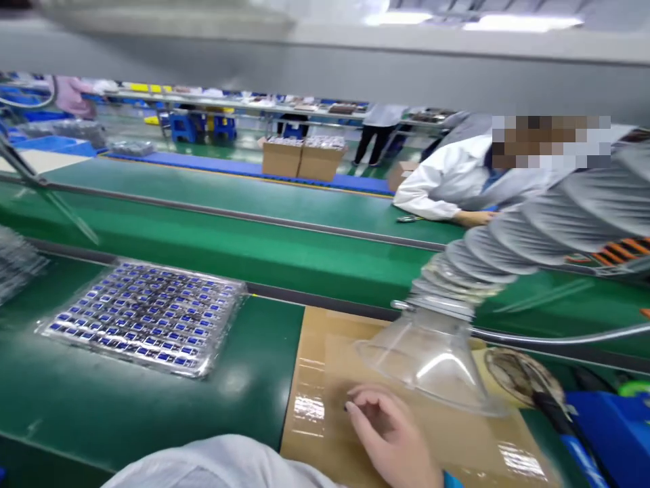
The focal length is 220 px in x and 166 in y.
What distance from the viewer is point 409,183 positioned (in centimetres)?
99.4

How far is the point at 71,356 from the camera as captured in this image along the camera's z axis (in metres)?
0.257

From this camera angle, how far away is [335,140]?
2485mm

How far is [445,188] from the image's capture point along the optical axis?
1.006 meters

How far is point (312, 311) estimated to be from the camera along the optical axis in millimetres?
470

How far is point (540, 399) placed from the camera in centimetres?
40.5

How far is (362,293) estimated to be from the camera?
0.558 m

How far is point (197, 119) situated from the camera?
405.3 cm

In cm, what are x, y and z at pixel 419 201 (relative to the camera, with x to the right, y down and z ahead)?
(35.3, -22.2, 100.5)

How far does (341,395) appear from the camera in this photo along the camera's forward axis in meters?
0.379
